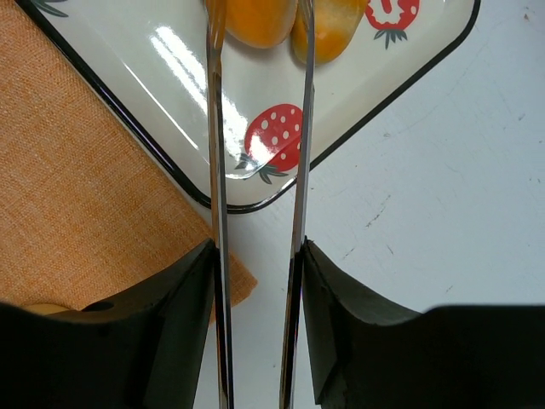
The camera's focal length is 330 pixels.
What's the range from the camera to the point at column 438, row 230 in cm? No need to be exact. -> Roughly 29 cm from the viewpoint.
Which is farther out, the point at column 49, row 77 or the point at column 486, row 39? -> The point at column 486, row 39 is the farther one.
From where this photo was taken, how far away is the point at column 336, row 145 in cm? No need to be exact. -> It's 24 cm away.
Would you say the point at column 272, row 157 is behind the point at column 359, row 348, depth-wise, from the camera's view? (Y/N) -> Y.
